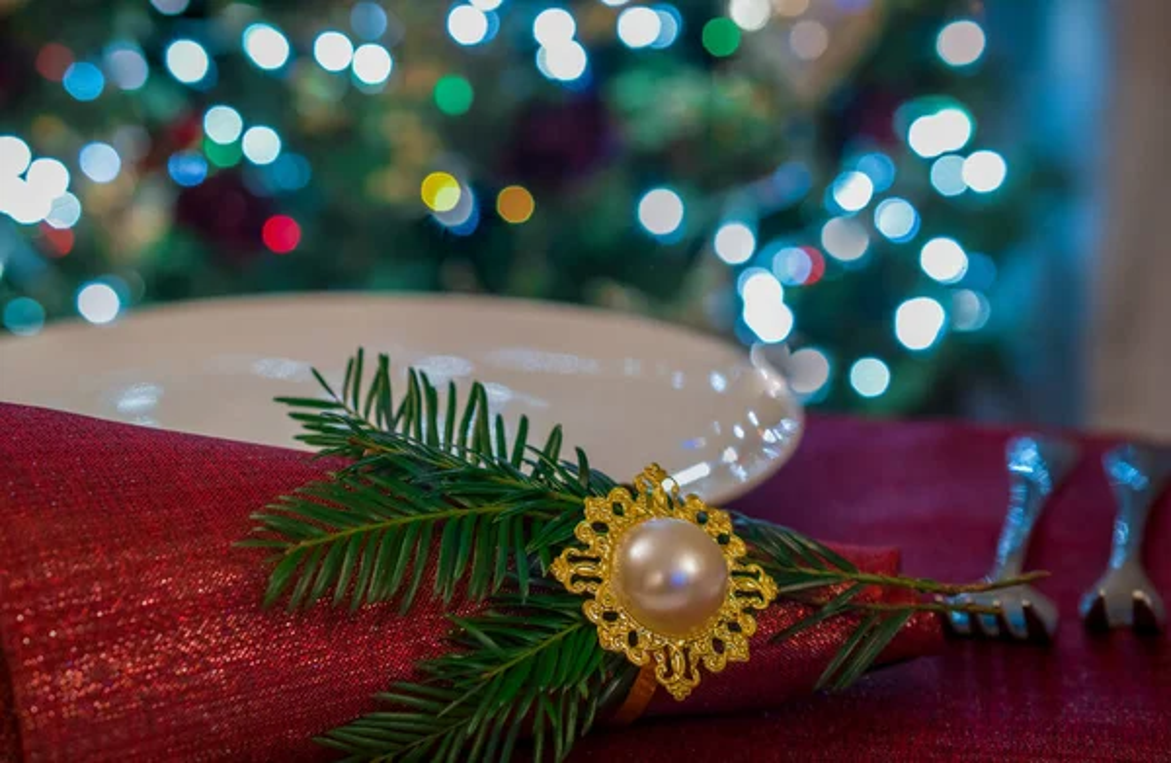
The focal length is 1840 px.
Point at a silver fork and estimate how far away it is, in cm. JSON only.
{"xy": [1013, 545], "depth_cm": 44.0}
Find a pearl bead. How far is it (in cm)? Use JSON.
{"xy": [670, 576], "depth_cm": 33.7}
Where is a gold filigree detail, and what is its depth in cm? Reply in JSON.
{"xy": [615, 613], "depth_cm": 34.0}
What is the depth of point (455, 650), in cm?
34.0
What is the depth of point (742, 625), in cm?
34.5
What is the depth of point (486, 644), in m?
0.335
